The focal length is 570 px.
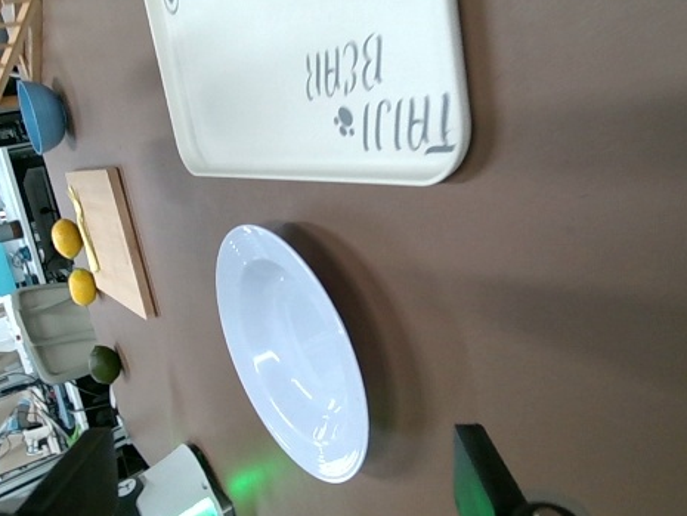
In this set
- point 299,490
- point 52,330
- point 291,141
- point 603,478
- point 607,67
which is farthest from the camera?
point 52,330

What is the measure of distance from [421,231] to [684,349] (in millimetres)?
150

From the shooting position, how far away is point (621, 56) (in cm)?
22.2

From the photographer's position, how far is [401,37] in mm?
305

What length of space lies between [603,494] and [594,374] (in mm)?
67

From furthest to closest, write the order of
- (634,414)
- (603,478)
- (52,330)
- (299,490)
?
(52,330)
(299,490)
(603,478)
(634,414)

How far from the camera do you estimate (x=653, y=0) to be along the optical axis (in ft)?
0.679

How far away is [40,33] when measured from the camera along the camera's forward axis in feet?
3.192

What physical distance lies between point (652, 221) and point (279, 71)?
271 mm

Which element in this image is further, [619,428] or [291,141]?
[291,141]

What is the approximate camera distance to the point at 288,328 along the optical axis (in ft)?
1.682

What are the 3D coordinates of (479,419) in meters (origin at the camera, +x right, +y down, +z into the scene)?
(0.082, 0.098, 0.356)

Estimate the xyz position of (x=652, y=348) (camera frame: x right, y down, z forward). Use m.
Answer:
(0.133, 0.039, 0.251)

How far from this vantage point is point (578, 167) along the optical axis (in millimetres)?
252

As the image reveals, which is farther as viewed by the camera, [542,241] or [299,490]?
[299,490]

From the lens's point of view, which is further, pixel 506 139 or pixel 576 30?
pixel 506 139

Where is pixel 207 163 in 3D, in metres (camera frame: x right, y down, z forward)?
(-0.132, -0.092, 0.546)

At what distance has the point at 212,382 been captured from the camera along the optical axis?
0.760m

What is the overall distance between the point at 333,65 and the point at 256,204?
18.1 centimetres

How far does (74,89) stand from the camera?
2.970 feet

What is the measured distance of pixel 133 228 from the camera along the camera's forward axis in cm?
84.9

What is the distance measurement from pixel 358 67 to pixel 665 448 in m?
0.253

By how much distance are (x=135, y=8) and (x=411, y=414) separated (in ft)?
1.658
